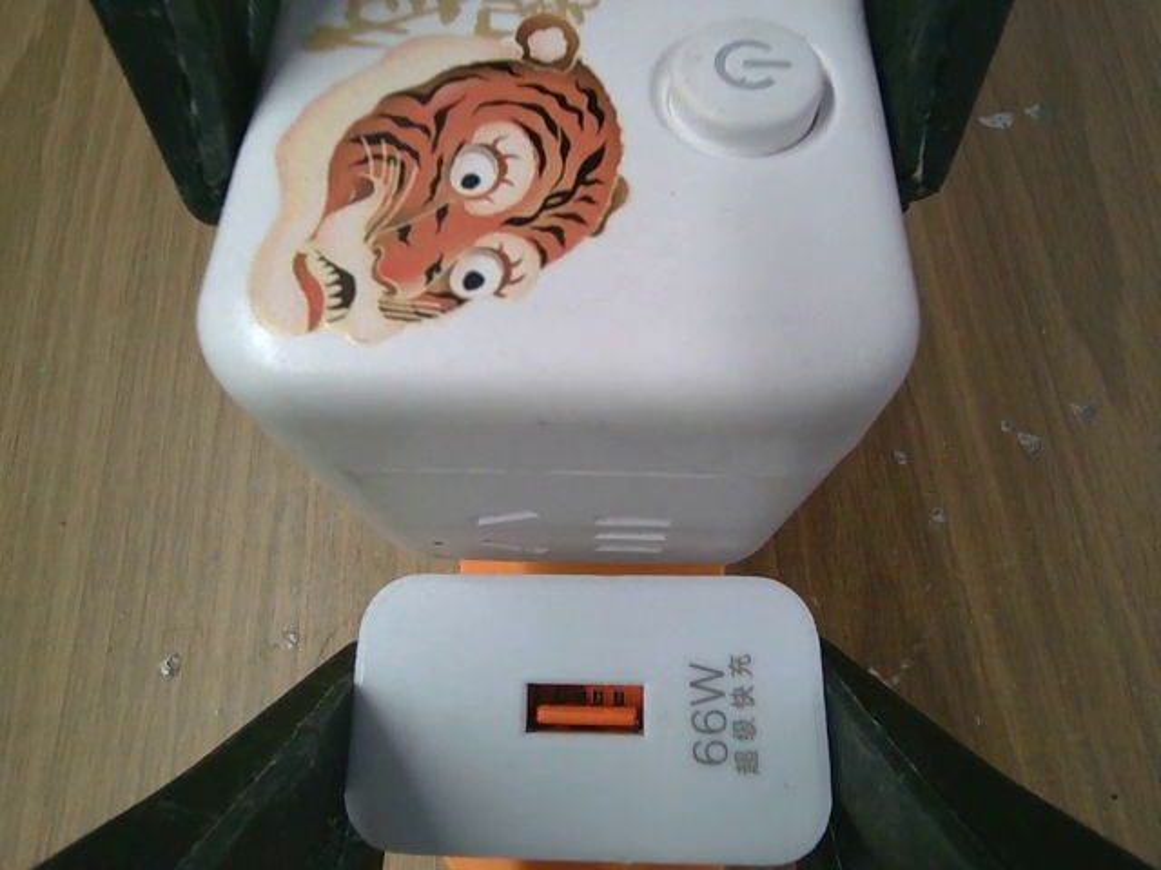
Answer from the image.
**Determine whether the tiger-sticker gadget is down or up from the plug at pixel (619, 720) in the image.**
up

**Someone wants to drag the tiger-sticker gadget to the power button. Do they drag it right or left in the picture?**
right

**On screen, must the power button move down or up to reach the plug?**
down

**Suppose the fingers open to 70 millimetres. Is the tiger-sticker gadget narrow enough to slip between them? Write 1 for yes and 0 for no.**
1

